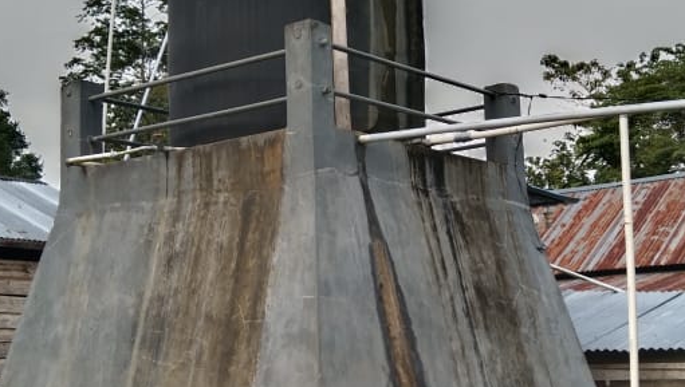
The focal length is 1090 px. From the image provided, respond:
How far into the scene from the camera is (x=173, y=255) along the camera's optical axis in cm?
766

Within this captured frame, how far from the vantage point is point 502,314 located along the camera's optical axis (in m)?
8.13

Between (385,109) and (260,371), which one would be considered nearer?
(260,371)

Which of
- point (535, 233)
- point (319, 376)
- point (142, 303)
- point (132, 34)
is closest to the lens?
point (319, 376)

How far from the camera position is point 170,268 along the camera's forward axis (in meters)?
7.63

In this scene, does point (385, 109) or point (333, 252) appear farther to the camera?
point (385, 109)

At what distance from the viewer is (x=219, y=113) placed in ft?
25.3

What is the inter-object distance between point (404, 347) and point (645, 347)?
339 cm

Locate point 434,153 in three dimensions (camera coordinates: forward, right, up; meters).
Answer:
(8.17, 0.70, 0.30)

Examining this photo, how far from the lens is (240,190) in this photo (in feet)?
24.5

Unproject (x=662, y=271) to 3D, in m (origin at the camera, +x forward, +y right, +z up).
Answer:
(17.36, 5.18, -1.26)

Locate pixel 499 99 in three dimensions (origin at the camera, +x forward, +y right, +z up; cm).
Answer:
(922, 133, 80)

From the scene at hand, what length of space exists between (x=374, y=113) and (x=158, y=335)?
2.30 meters

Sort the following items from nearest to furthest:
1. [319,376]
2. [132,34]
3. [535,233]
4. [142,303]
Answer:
[319,376] < [142,303] < [535,233] < [132,34]

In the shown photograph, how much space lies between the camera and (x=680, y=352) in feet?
31.1

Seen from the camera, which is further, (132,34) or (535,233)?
(132,34)

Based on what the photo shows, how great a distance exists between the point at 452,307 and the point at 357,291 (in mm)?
998

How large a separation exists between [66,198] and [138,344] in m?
1.70

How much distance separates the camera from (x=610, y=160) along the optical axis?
2999 centimetres

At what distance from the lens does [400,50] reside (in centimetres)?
863

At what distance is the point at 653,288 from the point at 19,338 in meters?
10.7

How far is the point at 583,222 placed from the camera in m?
19.5

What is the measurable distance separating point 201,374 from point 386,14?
3.23 meters
